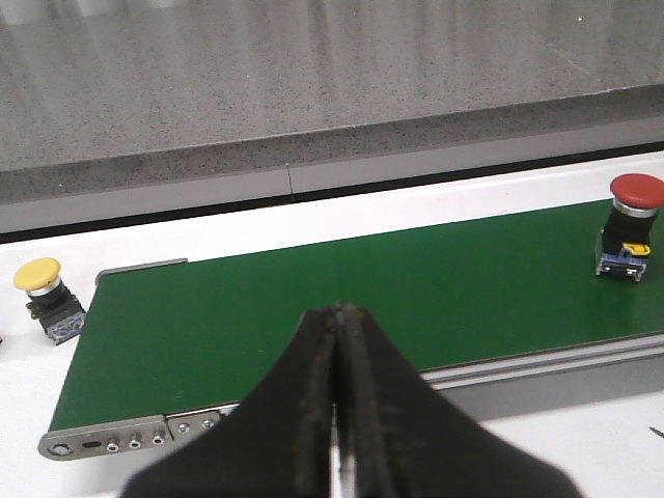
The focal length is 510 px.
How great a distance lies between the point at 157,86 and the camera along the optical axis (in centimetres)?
70.5

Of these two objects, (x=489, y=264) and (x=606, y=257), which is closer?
(x=606, y=257)

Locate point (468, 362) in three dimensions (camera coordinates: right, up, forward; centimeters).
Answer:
(9.1, -9.2, 34.3)

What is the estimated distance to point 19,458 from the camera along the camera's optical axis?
15.17 inches

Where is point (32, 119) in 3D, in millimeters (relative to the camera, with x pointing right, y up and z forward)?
(-379, 134, 648)

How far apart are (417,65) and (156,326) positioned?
0.489 m

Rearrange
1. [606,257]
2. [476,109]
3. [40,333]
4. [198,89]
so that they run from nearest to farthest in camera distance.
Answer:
1. [606,257]
2. [40,333]
3. [476,109]
4. [198,89]

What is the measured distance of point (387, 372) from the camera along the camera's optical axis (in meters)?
0.086

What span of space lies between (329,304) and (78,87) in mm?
551

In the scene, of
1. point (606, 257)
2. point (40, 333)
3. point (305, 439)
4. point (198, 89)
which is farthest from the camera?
point (198, 89)

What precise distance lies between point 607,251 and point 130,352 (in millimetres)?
361

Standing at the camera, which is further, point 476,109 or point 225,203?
point 225,203

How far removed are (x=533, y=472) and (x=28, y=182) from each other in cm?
62.2

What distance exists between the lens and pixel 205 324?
1.278 ft

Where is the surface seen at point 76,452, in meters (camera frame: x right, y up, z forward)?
(-0.165, -0.146, 0.329)

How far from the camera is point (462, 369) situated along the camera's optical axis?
34.2 centimetres

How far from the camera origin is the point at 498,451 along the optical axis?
64 mm

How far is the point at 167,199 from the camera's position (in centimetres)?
60.9

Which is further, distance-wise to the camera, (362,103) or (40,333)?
(362,103)

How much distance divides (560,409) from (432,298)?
4.91 inches

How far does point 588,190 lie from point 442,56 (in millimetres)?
269

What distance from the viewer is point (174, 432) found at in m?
0.334

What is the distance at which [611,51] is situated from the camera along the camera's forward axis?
2.221 ft
